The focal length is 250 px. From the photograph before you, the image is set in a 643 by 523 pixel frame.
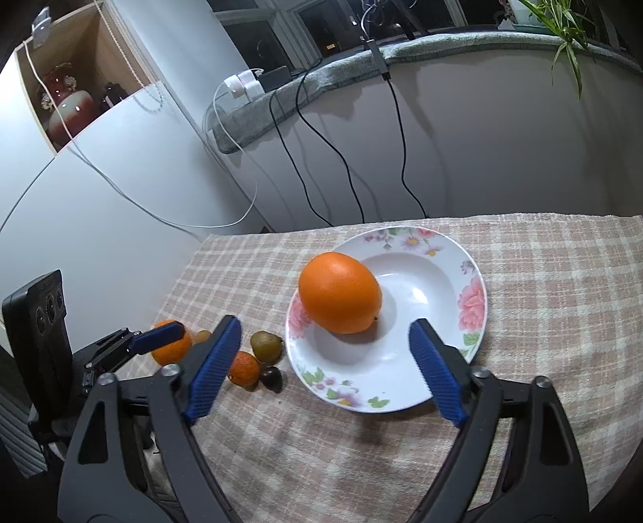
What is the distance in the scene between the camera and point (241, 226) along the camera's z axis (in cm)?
63.7

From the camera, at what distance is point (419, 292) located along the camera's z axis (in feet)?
0.70

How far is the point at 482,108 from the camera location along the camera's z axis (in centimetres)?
27.3

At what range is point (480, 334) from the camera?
14.0 cm

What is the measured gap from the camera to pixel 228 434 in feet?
0.64

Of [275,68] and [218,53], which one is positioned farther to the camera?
[275,68]

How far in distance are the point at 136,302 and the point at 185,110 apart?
45.4 cm

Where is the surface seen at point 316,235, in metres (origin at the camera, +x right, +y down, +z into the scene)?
(-0.010, -0.026, 0.352)

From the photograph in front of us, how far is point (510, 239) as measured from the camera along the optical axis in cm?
20.5

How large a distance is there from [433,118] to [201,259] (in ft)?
1.66

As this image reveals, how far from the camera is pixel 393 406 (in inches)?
5.40

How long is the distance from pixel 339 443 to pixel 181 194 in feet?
1.81

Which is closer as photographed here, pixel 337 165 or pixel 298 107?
pixel 298 107

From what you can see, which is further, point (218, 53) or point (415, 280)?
point (218, 53)

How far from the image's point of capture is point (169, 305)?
1.365ft

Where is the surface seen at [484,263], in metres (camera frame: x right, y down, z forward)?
(0.158, 0.009, 0.207)

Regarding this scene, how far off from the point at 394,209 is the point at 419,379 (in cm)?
41.2

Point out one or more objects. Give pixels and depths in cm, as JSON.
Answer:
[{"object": "plate", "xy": [474, 306], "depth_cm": 16.0}, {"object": "large orange", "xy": [340, 299], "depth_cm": 18.8}]
